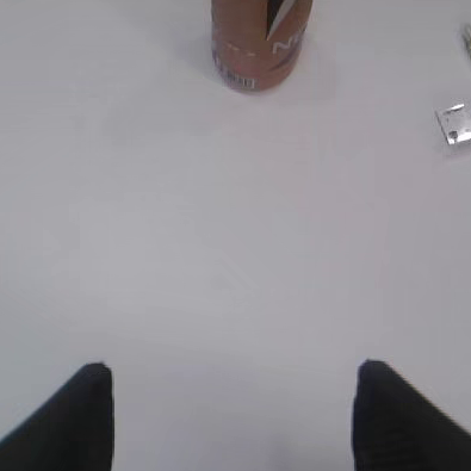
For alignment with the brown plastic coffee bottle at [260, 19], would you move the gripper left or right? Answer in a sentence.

The brown plastic coffee bottle at [260, 19] lies to the gripper's right.

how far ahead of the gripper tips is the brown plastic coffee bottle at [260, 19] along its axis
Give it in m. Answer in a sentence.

To be level with the brown plastic coffee bottle at [260, 19], the gripper must still advance 0.226 meters.

